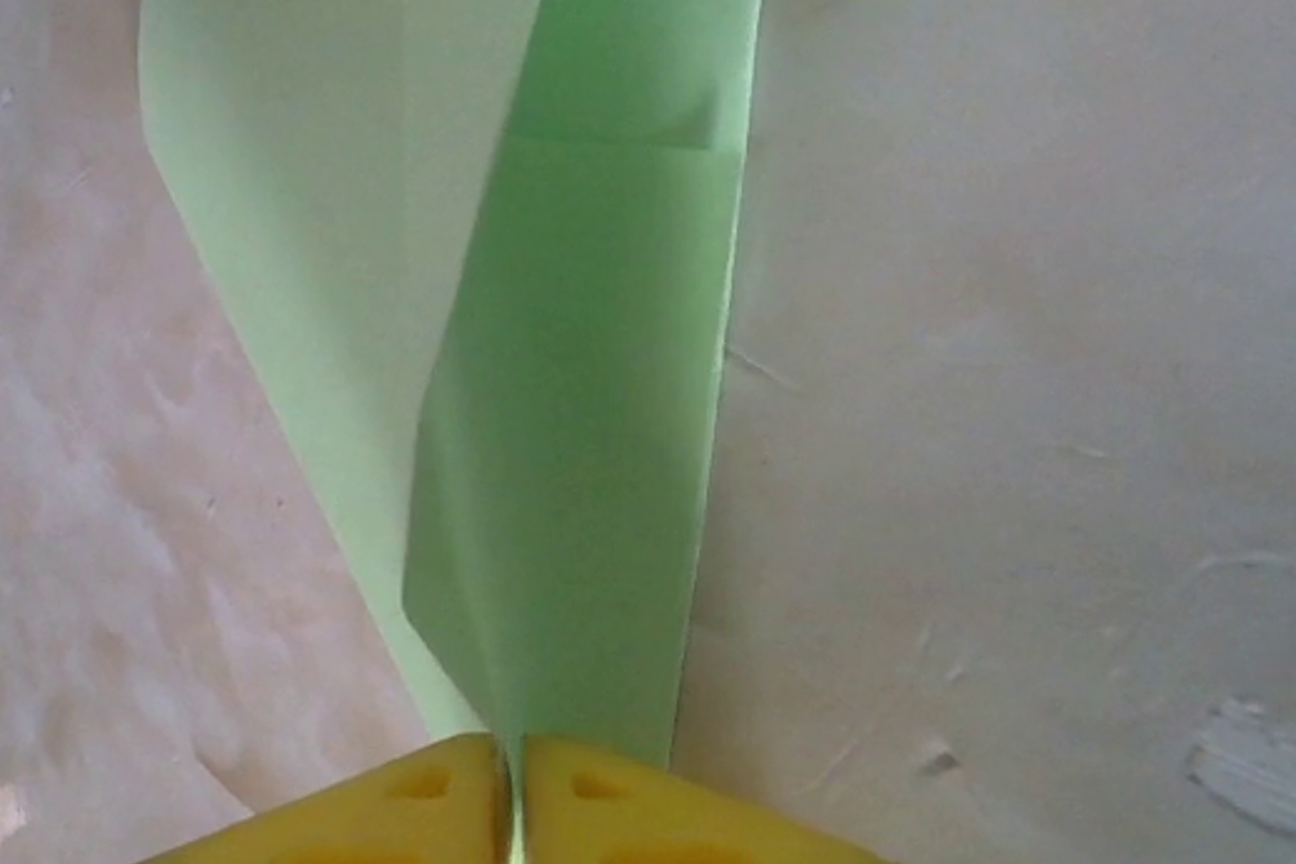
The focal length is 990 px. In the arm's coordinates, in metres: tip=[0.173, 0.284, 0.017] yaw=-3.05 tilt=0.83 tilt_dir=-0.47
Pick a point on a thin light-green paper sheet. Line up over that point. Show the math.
Thin light-green paper sheet: pixel (448, 33)
Going straight down, the gripper lands at: (567, 759)
Gap right in the image ≈ -0.014 m
Gap up in the image ≈ 0.075 m
Image right, in the arm's axes = (cos(yaw), sin(yaw)) = (cos(-3.05), sin(-3.05)) = (-0.996, -0.091)
Image up, in the arm's axes = (-sin(yaw), cos(yaw)) = (0.091, -0.996)
Move = gap right × image right + gap up × image up = -0.014 × (-0.996, -0.091) + 0.075 × (0.091, -0.996) = (0.021, -0.073) m
New position = tip + move = (0.173, 0.284) + (0.021, -0.073) = (0.194, 0.211) m
Length of the move = √(0.021² + (-0.073)²) = 0.076 m
Lined up already (within 0.02 m)? 0.076 ≥ 0.02, so no
